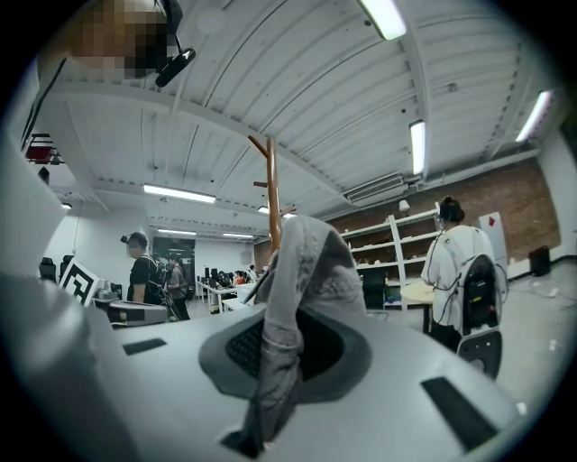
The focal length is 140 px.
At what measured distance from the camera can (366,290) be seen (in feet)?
7.913

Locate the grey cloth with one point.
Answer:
(297, 271)

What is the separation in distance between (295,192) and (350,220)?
5.832 ft

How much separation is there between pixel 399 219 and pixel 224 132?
3.281 metres

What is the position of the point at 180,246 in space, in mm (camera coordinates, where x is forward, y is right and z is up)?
(4258, -4045, -576)

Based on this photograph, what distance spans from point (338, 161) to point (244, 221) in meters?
3.401

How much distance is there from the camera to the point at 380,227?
271.2cm

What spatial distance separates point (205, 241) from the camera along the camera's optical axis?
14.589 ft

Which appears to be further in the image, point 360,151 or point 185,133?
point 360,151

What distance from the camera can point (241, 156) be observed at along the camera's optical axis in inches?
73.01

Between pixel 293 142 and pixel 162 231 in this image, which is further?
pixel 162 231

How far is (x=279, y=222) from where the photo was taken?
362 mm

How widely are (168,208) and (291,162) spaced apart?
11.264ft

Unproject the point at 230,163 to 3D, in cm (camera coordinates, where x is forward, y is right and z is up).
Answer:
(197.0, -95.8, 109.3)

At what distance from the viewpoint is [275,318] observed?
2.90 inches

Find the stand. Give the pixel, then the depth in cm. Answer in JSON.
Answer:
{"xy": [270, 189], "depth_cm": 38.6}

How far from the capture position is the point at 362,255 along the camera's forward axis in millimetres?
3064

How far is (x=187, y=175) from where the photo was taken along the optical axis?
1999 mm

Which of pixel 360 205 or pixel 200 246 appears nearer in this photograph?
pixel 360 205
